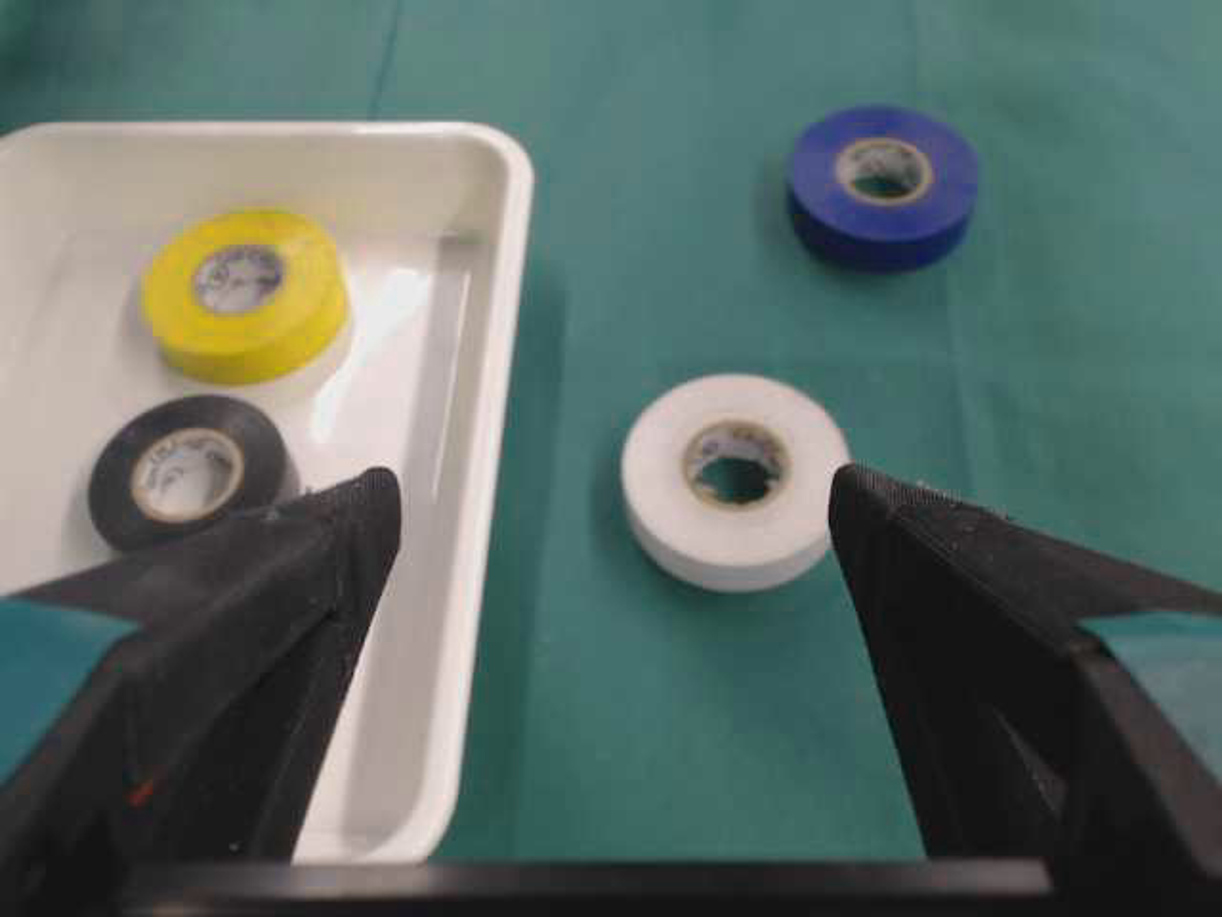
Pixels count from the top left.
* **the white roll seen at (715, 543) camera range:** 39.1 centimeters
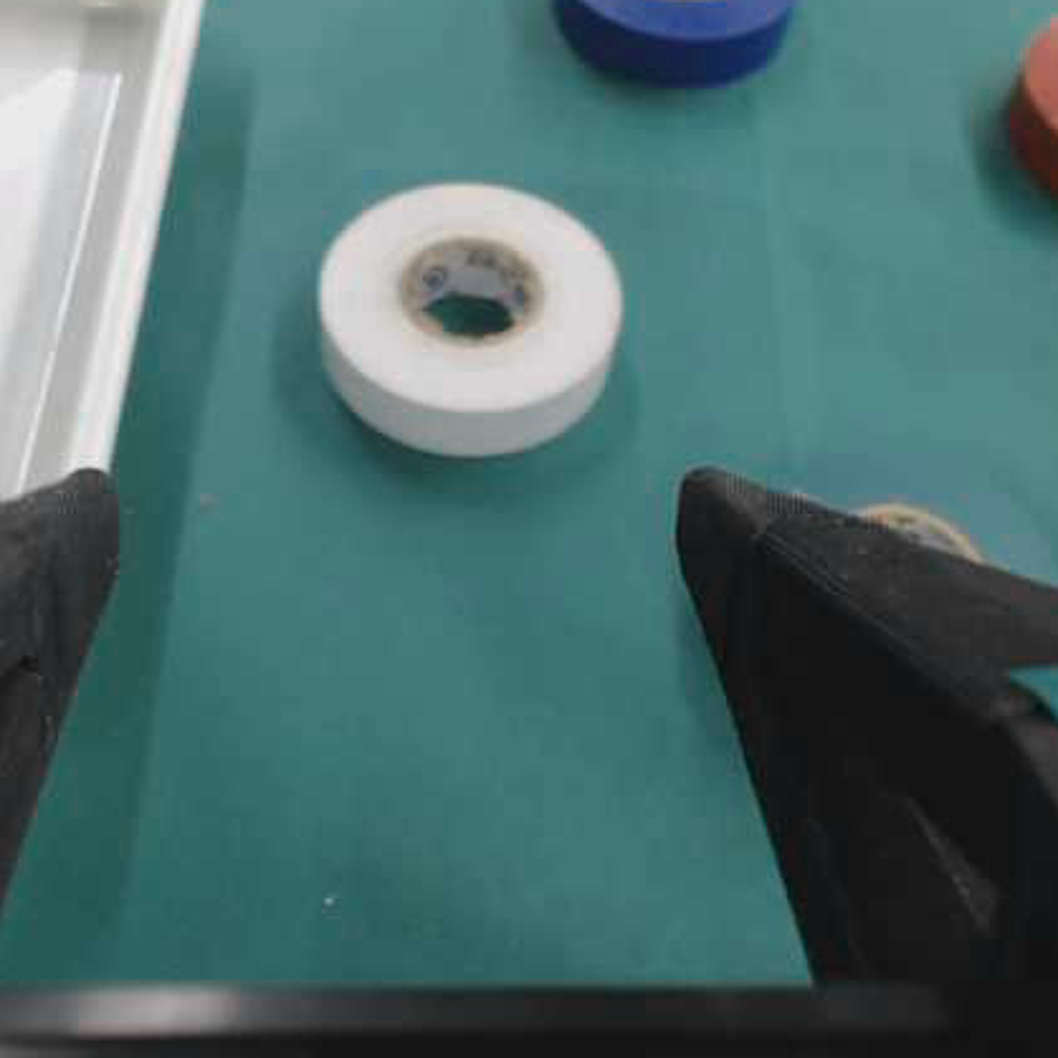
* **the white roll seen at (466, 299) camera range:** 42.6 centimeters
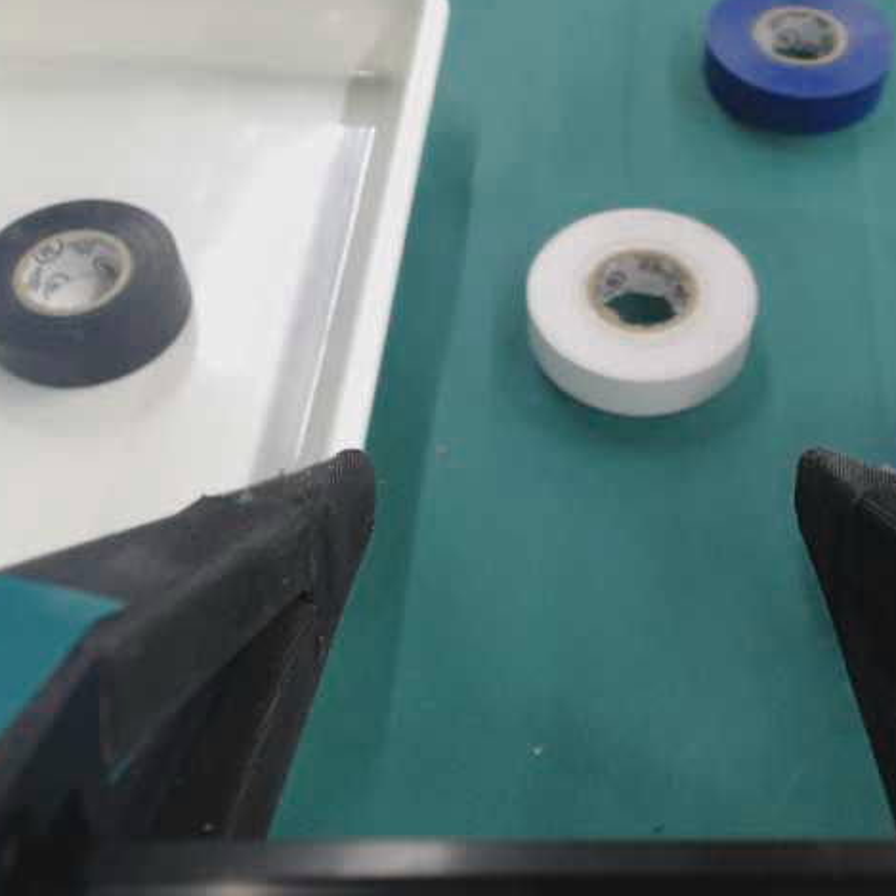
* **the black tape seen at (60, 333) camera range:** 37.9 centimeters
